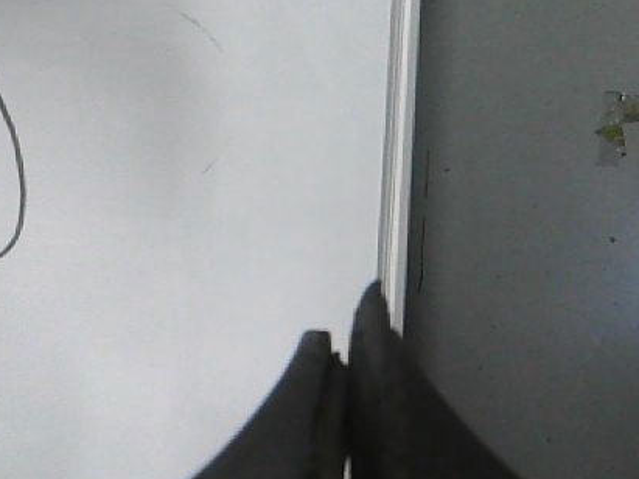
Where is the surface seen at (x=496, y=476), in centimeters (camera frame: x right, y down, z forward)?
(1.9, 2.5, 8.0)

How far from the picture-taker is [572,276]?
996 mm

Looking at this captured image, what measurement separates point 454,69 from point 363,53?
73.7cm

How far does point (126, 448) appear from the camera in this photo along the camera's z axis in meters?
0.306

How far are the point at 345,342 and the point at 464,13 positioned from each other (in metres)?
0.827

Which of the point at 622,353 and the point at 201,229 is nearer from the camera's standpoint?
the point at 201,229

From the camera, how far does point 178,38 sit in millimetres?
317

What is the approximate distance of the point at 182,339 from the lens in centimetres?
31.9

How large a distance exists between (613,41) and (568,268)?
308 millimetres

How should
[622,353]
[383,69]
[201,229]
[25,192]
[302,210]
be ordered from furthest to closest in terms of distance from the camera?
[622,353] → [383,69] → [302,210] → [201,229] → [25,192]

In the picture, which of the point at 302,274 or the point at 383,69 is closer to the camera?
the point at 302,274

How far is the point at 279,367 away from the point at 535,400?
0.742m

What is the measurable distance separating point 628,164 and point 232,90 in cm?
78.3

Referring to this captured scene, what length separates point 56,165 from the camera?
0.290 meters

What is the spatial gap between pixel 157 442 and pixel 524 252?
0.789m

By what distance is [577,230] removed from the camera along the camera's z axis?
0.997 metres

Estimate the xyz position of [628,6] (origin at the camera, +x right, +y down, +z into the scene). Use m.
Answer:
(0.410, -0.308, 0.988)

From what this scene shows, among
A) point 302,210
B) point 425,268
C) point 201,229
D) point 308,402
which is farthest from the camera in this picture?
point 425,268

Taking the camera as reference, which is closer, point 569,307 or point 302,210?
point 302,210

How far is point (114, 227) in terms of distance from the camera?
30.3 cm

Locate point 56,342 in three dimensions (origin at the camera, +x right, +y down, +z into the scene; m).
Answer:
(-0.097, 0.038, 0.291)

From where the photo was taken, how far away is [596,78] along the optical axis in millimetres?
999

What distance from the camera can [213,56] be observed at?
326mm
